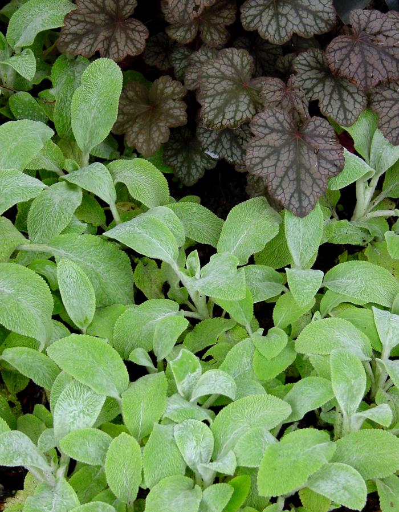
| the silvery green leaf at 96,102 length estimate | 8.0 centimetres |
| the silvery green leaf at 96,102 width across | 3.9 centimetres |
